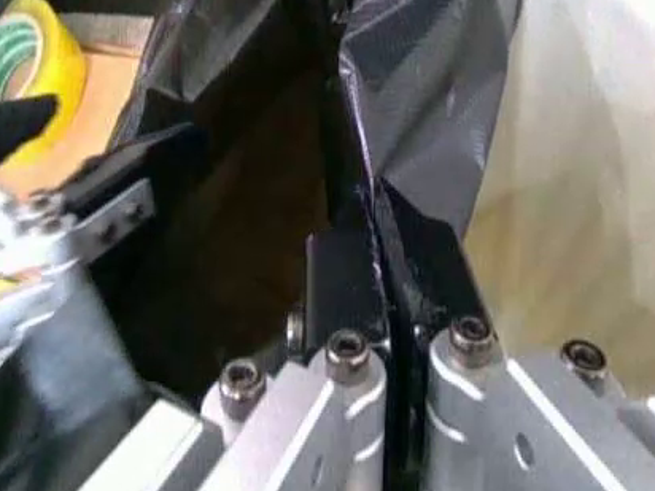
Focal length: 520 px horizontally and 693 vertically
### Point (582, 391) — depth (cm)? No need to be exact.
7 centimetres

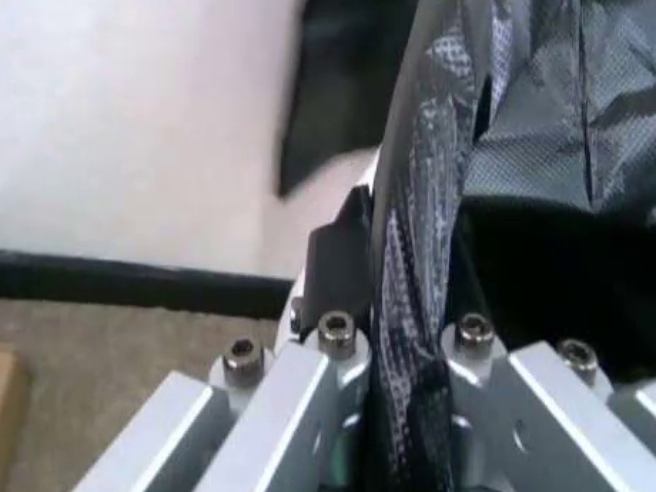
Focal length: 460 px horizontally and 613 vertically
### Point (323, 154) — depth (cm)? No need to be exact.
38 centimetres

